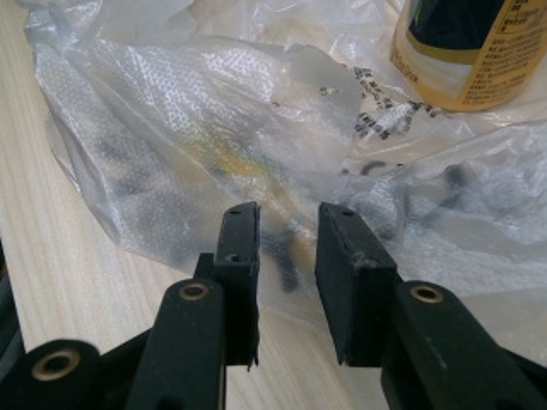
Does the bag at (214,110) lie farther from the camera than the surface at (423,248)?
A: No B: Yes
B
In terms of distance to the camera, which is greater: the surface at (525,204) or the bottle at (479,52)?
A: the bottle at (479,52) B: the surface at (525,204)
A
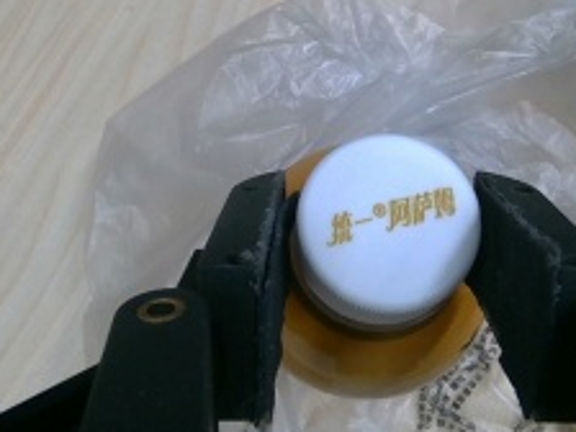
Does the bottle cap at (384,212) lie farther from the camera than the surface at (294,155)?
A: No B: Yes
A
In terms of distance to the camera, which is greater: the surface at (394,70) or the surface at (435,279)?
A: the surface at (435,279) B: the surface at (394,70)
B
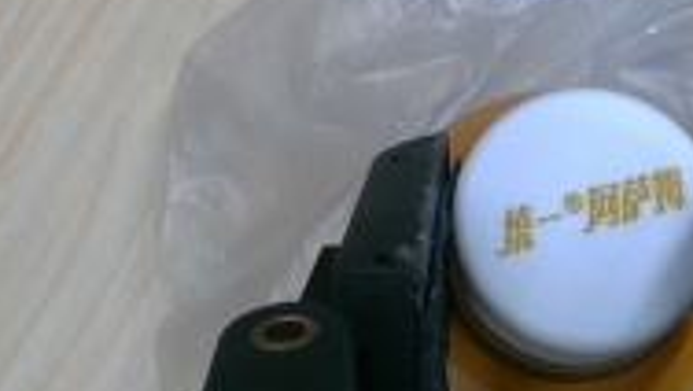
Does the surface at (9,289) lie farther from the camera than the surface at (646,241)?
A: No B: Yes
B
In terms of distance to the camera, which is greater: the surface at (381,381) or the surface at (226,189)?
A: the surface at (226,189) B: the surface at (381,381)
A
